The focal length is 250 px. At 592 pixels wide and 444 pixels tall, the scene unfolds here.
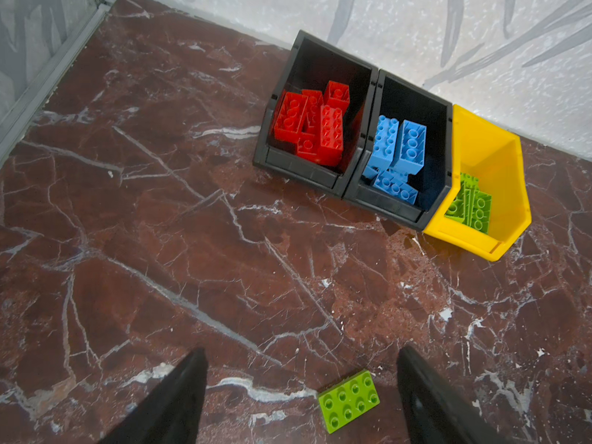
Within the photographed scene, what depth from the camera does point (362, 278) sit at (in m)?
0.321

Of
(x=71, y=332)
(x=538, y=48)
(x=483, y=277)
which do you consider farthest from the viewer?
(x=538, y=48)

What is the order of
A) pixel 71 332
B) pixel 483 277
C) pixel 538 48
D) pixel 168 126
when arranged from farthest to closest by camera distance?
pixel 538 48, pixel 483 277, pixel 168 126, pixel 71 332

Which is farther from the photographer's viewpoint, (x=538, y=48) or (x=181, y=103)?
(x=538, y=48)

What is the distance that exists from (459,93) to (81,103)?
632mm

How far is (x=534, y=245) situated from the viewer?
16.26 inches

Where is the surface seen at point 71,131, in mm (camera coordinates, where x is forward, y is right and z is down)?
(299, -264, -100)

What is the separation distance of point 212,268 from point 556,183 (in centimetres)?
65.9

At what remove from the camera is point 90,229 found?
0.883 ft

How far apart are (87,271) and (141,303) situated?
0.203ft

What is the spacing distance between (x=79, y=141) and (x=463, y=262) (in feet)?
1.733

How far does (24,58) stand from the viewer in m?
0.343

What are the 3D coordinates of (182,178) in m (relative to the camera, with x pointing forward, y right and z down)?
(0.311, -0.139, -0.051)

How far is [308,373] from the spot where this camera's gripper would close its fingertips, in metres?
0.203

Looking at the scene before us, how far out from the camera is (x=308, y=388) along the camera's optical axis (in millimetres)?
265

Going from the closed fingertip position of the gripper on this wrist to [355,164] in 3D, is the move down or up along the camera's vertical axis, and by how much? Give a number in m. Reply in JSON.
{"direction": "up", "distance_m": 0.115}

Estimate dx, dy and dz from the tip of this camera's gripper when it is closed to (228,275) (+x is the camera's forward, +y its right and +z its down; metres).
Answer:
(0.190, -0.079, 0.007)

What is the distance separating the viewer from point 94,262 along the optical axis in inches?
10.25

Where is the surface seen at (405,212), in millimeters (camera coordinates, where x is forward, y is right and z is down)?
(324, 144, -12)

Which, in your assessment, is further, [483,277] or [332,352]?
[483,277]

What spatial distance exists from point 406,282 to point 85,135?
0.436 metres

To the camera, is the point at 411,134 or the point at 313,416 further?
the point at 411,134

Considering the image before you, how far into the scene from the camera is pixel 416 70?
1.538 feet

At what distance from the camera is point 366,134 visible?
29.9cm

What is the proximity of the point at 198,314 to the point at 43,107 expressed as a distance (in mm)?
295

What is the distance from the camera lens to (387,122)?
0.329 meters

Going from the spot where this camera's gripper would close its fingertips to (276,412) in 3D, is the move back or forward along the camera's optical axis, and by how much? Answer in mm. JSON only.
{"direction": "forward", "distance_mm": 157}
